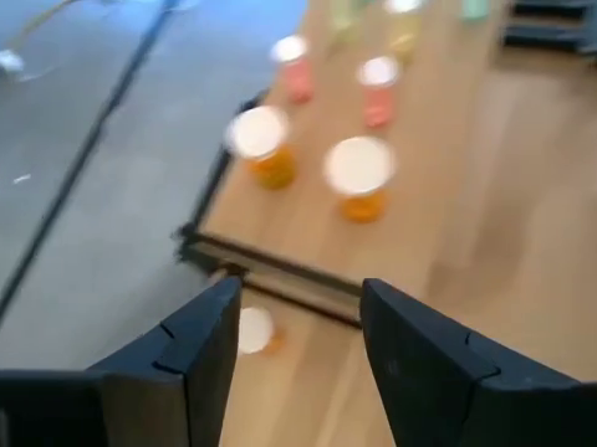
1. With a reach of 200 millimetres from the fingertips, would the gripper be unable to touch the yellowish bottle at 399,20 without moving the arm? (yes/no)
Yes
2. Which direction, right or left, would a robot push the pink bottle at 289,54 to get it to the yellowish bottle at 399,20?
Right
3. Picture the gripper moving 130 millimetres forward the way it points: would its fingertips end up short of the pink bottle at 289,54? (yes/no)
Yes
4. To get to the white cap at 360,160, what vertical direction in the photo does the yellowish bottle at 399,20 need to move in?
Down
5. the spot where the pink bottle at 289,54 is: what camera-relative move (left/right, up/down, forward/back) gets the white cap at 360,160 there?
Left by 48 millimetres, up by 107 millimetres and forward by 65 millimetres
